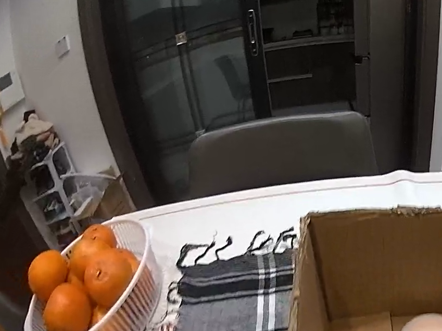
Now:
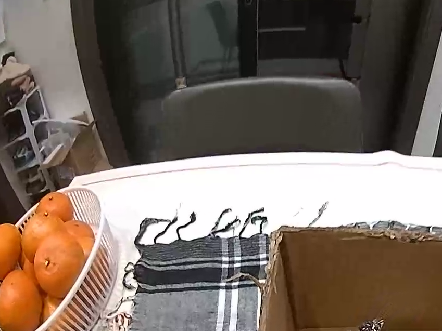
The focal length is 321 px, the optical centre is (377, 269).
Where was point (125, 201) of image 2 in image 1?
[163, 233]
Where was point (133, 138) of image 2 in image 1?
[159, 190]
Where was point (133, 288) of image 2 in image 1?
[177, 302]
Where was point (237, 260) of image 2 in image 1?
[272, 271]
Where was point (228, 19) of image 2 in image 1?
[238, 72]
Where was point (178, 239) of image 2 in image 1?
[217, 259]
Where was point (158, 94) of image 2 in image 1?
[180, 147]
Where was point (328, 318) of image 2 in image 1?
[357, 305]
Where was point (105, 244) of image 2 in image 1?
[150, 266]
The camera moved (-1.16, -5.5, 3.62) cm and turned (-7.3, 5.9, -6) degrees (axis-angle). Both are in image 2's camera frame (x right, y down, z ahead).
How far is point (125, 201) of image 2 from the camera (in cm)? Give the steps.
Same point in image 1: (163, 233)
Lens distortion: too large to triangulate
Depth by eye ≈ 38.6 cm
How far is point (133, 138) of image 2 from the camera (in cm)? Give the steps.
Same point in image 1: (159, 190)
Lens distortion: too large to triangulate
Depth by eye ≈ 119.4 cm
